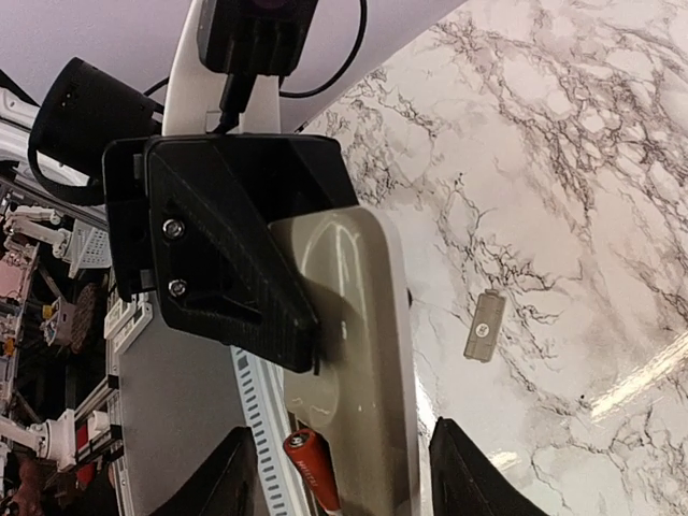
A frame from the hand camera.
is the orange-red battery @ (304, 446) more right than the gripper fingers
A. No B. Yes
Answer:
A
